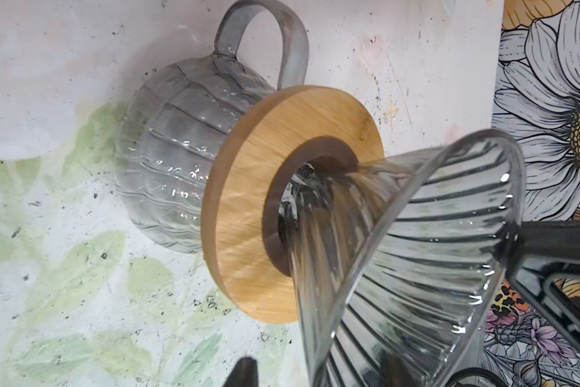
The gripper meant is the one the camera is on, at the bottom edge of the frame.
In the gripper frame, where vertically is the round wooden collar at (x=309, y=124) compared with the gripper's line of pointing (centimeters)?
I'd say 3.2 centimetres up.
How far ahead along the tool axis is the round wooden collar at (x=309, y=124) from the TCP (centimeters)?
Something like 8.5 centimetres.
What lateral offset separates the round wooden collar at (x=309, y=124) from the gripper's fingertips (centimeters)?
Estimate: 0.3 centimetres to the left.
